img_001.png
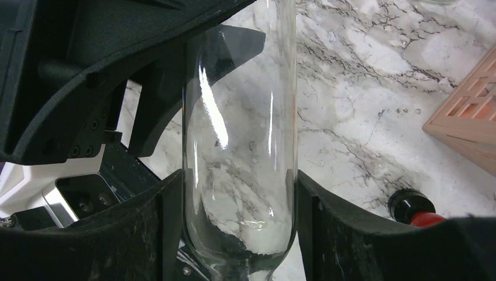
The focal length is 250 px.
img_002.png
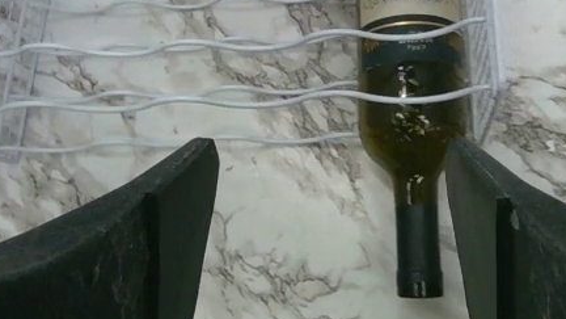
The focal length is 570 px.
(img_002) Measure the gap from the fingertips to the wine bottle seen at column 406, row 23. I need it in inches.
9.3 inches
